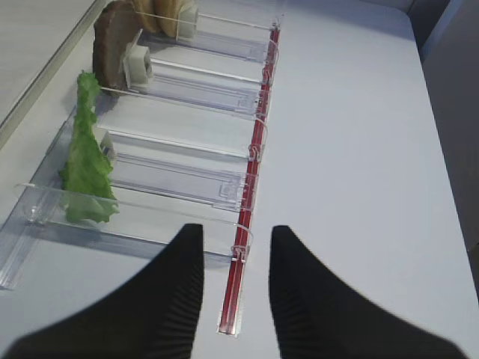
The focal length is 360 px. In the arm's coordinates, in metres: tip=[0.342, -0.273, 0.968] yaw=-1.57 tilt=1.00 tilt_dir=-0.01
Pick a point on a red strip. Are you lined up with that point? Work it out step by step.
Red strip: at (236, 268)
Where the gripper would land if lowered vertically: (230, 343)
Offset right in the picture ≈ 0.003 m
Offset up in the picture ≈ 0.055 m
Picture right, in the arm's axes = (cos(yaw), sin(yaw)) = (cos(-1.57), sin(-1.57)) = (0.001, -1.000)
Picture up, in the arm's axes = (-sin(yaw), cos(yaw)) = (1.000, 0.001)
Move = offset right × picture right + offset up × picture up = 0.003 × (0.001, -1.000) + 0.055 × (1.000, 0.001) = (0.055, -0.003) m
Target = tip + move = (0.342, -0.273) + (0.055, -0.003) = (0.397, -0.276) m
Length of the move = √(0.055² + (-0.003)²) = 0.055 m
Lined up (within 0.02 m)? 0.055 ≥ 0.02, so no
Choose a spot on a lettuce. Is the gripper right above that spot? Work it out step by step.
Lettuce: at (87, 170)
Where the gripper would land if lowered vertically: (230, 343)
Offset right in the picture ≈ -0.105 m
Offset up in the picture ≈ 0.098 m
Picture right, in the arm's axes = (cos(yaw), sin(yaw)) = (cos(-1.57), sin(-1.57)) = (0.001, -1.000)
Picture up, in the arm's axes = (-sin(yaw), cos(yaw)) = (1.000, 0.001)
Move = offset right × picture right + offset up × picture up = -0.105 × (0.001, -1.000) + 0.098 × (1.000, 0.001) = (0.098, 0.105) m
Target = tip + move = (0.342, -0.273) + (0.098, 0.105) = (0.440, -0.168) m
Length of the move = √(0.098² + 0.105²) = 0.144 m
Lined up (within 0.02 m)? 0.144 ≥ 0.02, so no
